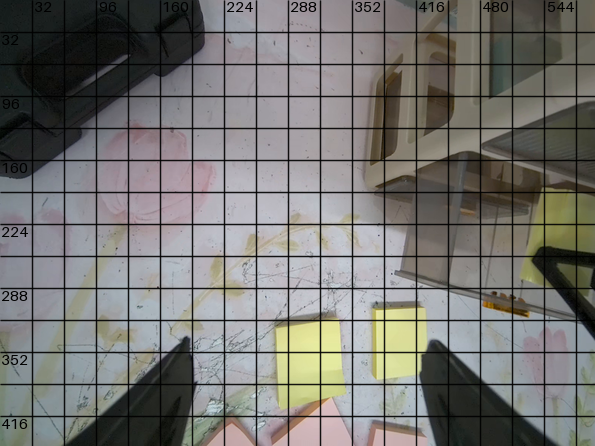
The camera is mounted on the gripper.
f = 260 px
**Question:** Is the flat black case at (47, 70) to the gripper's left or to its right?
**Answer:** Left

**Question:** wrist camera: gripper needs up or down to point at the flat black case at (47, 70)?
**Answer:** Up

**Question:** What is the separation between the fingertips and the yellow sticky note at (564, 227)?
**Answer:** 24.5 cm

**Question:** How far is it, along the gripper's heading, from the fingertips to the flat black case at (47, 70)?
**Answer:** 18.7 cm

